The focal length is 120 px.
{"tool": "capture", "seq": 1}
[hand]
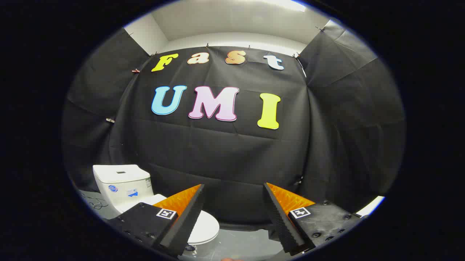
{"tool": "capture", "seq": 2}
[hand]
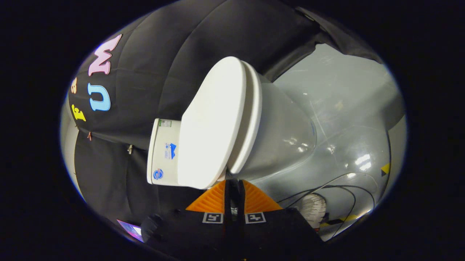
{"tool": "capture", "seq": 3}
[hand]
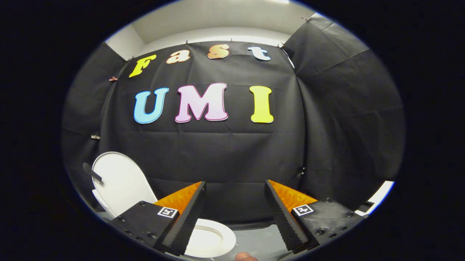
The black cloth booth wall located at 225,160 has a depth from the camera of 724 mm.
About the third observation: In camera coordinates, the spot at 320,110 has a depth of 693 mm.
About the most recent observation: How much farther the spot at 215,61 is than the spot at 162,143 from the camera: 108 mm.
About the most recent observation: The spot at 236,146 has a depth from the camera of 739 mm.
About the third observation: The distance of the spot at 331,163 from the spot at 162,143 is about 1168 mm.
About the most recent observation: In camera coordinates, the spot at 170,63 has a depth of 801 mm.
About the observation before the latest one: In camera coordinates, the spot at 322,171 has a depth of 265 mm.
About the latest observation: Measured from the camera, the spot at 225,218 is 674 mm away.
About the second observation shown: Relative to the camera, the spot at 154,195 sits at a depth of 871 mm.
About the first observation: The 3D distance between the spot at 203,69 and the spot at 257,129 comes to 821 mm.
